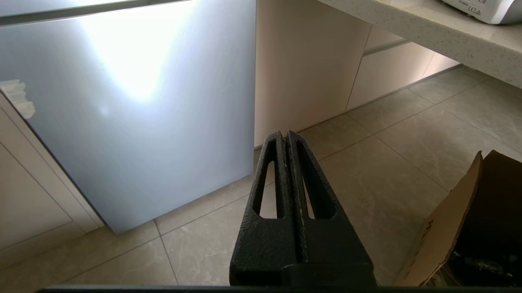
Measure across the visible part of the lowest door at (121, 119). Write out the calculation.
Actual span ≈ 62.2 cm
Edges: (32, 127), (254, 108)
Span in pixels = √((254 − 32)² + (127 − 108)²) = 223 px
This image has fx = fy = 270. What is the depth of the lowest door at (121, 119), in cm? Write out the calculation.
Depth = focal length × actual span / span in pixels = 270 × 62.2 / 223 = 75.3 cm
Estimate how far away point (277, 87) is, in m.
1.096
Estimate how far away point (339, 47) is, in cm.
114.5
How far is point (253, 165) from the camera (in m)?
1.178
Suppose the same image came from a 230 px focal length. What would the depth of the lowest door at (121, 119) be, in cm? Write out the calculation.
Depth = focal length × actual span / span in pixels = 230 × 62.2 / 223 = 64.2 cm
